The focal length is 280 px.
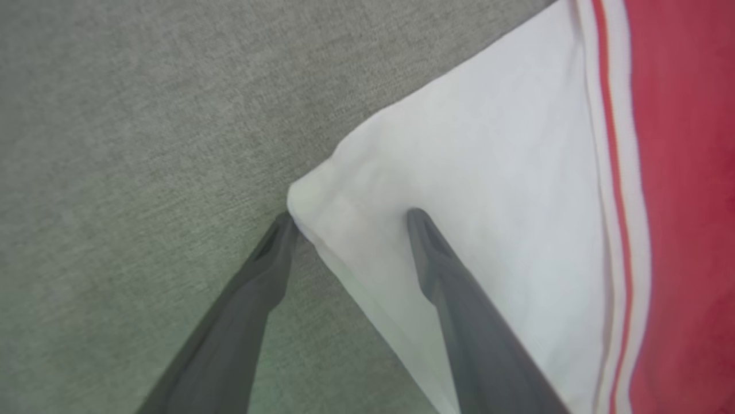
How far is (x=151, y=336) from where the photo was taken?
3.63 inches

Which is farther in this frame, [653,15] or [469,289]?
[653,15]

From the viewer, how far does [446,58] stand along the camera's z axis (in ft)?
0.32

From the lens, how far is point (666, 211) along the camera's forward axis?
0.351 ft

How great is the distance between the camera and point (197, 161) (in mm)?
92

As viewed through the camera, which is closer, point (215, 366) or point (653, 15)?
point (215, 366)

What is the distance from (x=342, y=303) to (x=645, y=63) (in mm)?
146

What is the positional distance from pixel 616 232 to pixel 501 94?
0.238ft

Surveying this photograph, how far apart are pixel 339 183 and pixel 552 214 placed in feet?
0.27

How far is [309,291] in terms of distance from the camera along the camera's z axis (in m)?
0.10

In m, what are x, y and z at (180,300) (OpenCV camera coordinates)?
(-0.062, 0.035, 0.093)

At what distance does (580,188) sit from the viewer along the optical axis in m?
0.10

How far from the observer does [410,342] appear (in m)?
0.10

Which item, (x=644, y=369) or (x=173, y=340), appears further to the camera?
(x=644, y=369)

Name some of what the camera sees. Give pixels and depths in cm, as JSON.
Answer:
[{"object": "white sleeve", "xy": [488, 172], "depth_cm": 10.2}]

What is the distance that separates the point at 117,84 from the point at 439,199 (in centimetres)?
11.7

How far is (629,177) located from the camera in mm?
106

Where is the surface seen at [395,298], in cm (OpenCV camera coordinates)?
(1.0, 3.5, 9.8)
